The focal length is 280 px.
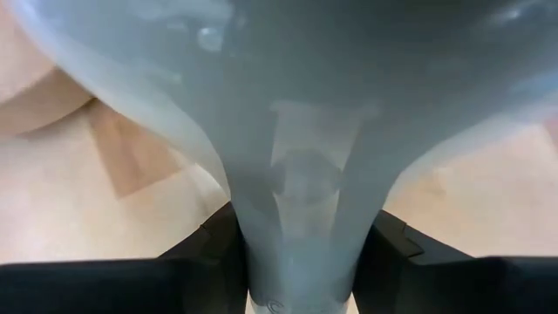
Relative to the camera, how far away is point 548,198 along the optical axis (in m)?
0.113

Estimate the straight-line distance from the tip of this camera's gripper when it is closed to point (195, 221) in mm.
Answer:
55

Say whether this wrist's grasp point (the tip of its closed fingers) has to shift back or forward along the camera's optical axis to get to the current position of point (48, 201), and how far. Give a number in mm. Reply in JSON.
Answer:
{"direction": "forward", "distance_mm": 34}

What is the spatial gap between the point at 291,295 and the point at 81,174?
0.124m

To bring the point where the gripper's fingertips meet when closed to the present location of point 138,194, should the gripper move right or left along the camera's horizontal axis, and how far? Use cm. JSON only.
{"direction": "left", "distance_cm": 7.8}

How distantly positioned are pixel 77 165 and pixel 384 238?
14.9 cm

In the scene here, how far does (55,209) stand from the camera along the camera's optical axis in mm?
142

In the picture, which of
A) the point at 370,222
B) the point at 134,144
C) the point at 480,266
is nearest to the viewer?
the point at 480,266

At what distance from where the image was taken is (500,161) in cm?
11.6

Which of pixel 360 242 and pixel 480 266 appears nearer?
pixel 480 266

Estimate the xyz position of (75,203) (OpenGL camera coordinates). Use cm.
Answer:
(-10.2, -2.4, -14.1)

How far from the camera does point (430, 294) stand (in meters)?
0.050

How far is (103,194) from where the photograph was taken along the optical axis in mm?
139

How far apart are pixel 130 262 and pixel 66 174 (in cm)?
14.0

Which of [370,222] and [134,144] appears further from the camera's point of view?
[134,144]

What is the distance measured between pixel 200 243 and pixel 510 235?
0.402 ft

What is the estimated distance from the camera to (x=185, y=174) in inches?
5.27

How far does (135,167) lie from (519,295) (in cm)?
14.4

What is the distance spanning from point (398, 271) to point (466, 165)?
8.1cm

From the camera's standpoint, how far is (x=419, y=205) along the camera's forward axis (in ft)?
0.391

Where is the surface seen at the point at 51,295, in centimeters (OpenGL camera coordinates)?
(-2.9, -1.8, -3.6)

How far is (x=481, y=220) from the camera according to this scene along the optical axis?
0.115 meters

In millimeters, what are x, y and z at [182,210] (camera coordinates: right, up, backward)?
(-45, -25, -133)

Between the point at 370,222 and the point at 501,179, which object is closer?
the point at 370,222

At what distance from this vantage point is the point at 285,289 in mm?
80

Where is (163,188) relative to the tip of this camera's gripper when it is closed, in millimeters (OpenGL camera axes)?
(-65, 3, -26)

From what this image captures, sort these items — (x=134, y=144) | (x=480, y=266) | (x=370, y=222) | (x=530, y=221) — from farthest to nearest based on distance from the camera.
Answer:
(x=134, y=144) > (x=530, y=221) > (x=370, y=222) > (x=480, y=266)
